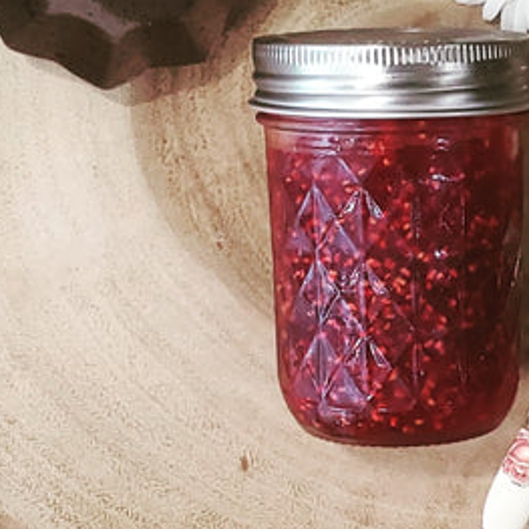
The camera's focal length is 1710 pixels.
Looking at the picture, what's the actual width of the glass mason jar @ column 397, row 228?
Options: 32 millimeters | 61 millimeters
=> 61 millimeters
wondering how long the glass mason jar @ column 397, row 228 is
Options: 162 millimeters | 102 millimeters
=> 102 millimeters
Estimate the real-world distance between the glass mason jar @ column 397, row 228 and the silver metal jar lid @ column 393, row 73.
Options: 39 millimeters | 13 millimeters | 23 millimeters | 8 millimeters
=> 39 millimeters
